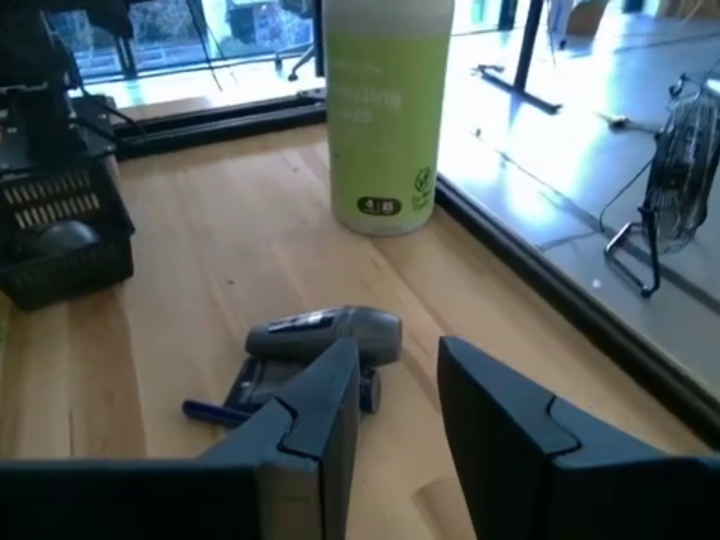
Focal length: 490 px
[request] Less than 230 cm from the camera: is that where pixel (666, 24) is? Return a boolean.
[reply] False
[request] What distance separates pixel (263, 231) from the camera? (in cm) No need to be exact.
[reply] Approximately 48 cm
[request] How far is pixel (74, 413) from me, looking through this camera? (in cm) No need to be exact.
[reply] Approximately 32 cm
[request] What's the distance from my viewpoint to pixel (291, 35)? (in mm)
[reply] Approximately 3241 mm
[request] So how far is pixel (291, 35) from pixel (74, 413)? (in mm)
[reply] Approximately 3377 mm
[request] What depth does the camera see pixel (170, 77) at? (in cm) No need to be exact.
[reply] Approximately 315 cm
